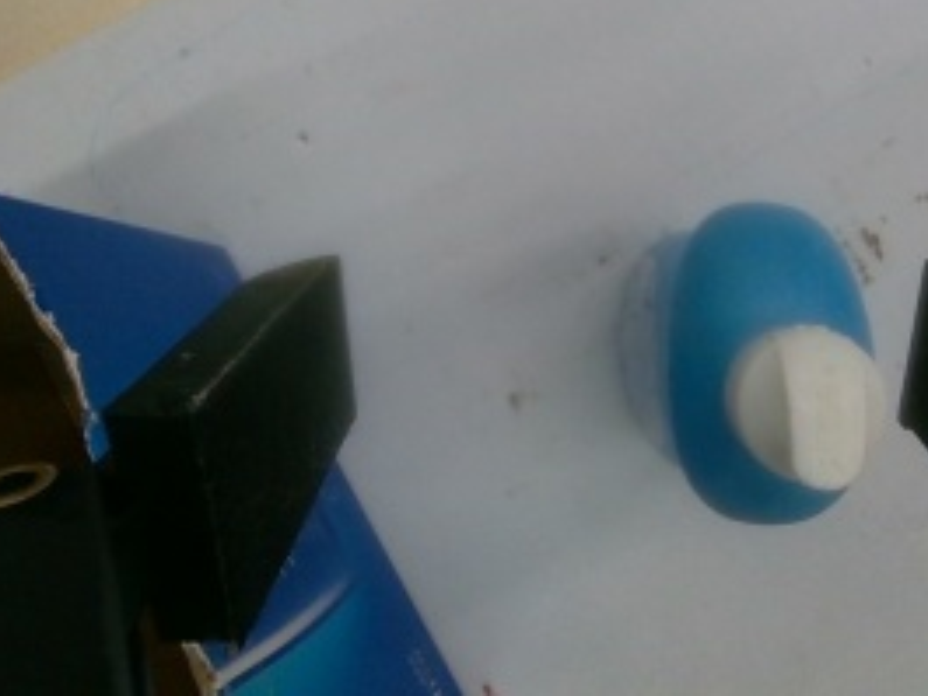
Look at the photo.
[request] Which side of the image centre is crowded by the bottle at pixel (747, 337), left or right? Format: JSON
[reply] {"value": "right"}
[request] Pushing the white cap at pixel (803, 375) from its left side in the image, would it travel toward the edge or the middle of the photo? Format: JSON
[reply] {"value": "the edge"}
